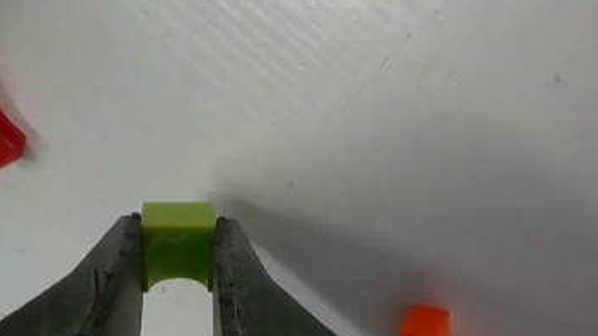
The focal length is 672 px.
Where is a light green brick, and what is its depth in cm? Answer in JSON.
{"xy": [176, 239], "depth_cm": 14.2}
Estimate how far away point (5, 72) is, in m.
0.185
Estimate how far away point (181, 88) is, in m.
0.154
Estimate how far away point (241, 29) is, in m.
0.139
